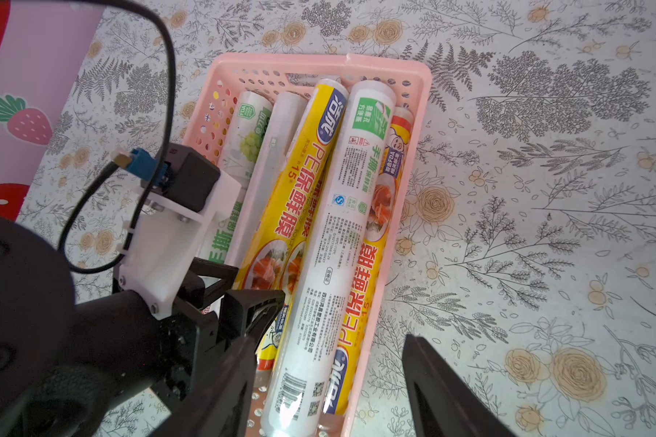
On the wrist cam picture, the pink basket near (269, 75) is away from where the fingers aim, vertically, by 10 cm up.
For the fingertips to be even with the pink basket near (269, 75), the arm must advance 28 cm.
Relative to the end effector, the pink basket near (269, 75) falls on the left.
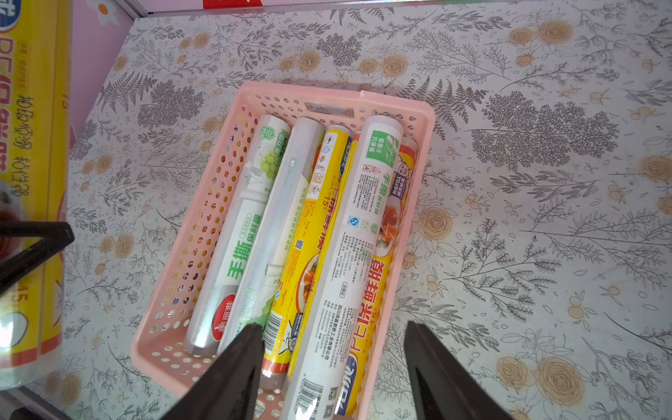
On the wrist cam picture, the pink basket near (159, 357) is away from where the fingers aim, vertically, by 17 cm down.
For the fingertips to be even with the pink basket near (159, 357), the arm must advance 10 cm.
Relative to the end effector, the pink basket near (159, 357) falls on the left.
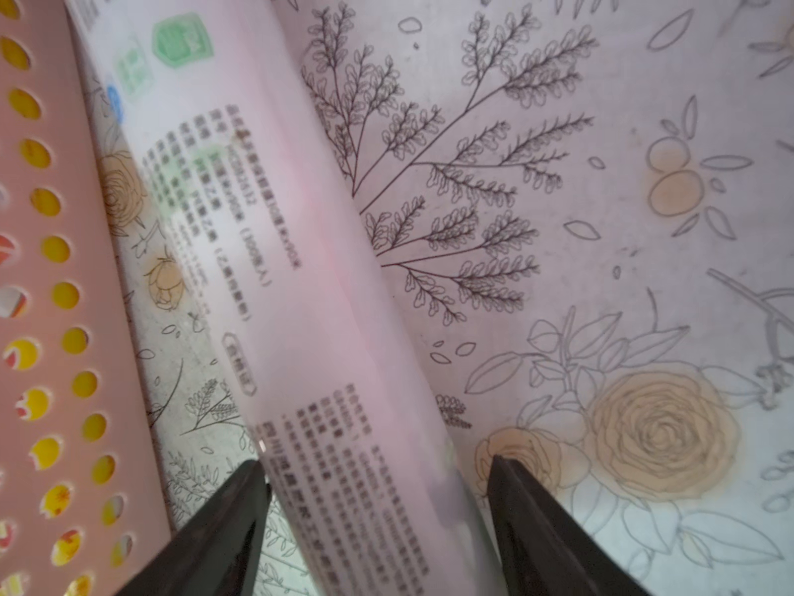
On the wrist cam picture, the white plastic wrap roll near (194, 67) is away from where the fingers aim, vertically, by 10 cm up.
For the fingertips to be even with the white plastic wrap roll near (194, 67), the arm must advance 3 cm.
Relative to the end effector, the white plastic wrap roll near (194, 67) falls on the left.
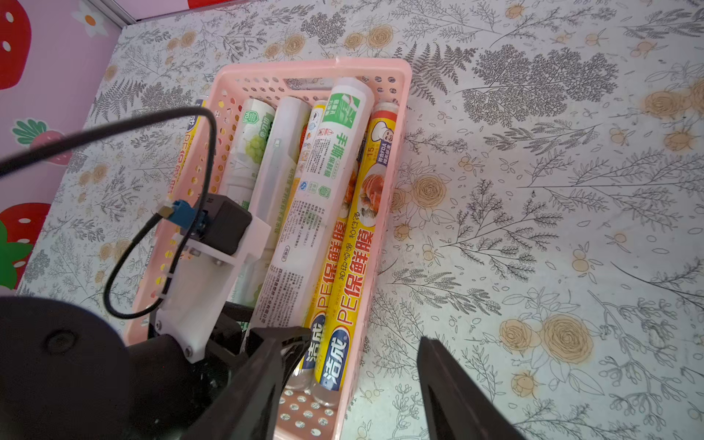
On the wrist cam picture, the pink basket near (262, 80) is away from where the fingers aim, vertically, by 9 cm up.
For the fingertips to be even with the pink basket near (262, 80), the arm must advance 30 cm.
Relative to the end effector, the pink basket near (262, 80) falls on the left.
